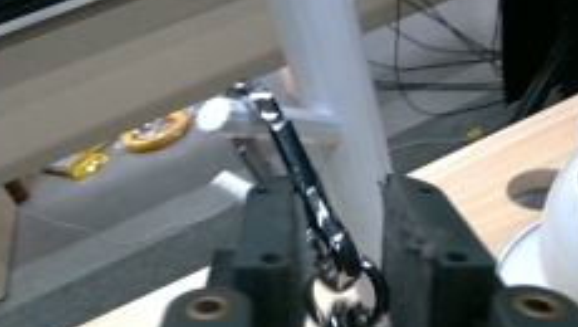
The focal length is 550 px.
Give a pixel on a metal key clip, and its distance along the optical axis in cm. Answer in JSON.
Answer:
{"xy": [332, 257], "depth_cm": 9.4}

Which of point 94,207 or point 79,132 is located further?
point 94,207

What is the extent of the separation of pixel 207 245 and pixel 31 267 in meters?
0.517

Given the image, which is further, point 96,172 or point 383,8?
point 96,172

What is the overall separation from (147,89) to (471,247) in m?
1.249

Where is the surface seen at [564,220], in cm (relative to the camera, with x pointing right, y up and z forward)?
(11.1, -2.3, 21.7)

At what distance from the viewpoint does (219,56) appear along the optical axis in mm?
1306

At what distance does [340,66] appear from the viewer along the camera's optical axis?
13.5cm

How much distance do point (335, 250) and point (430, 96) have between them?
1.742m

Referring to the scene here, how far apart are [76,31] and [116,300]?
0.635 metres

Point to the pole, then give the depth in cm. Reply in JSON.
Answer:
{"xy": [317, 41], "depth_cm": 13.1}

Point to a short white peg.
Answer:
(219, 114)

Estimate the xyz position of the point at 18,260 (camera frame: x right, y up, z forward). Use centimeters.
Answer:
(-77.5, -27.8, 156.0)

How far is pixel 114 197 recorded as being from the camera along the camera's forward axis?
5.679 feet

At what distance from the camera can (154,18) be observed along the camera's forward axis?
120.3 cm

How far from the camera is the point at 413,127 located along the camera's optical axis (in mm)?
1643

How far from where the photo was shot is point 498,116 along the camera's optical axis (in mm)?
1572

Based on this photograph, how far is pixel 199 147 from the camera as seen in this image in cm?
187.8

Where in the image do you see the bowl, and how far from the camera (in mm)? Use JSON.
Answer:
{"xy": [566, 257], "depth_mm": 214}

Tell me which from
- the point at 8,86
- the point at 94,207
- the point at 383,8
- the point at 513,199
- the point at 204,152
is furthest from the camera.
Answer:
the point at 204,152

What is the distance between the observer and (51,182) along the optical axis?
1923 millimetres
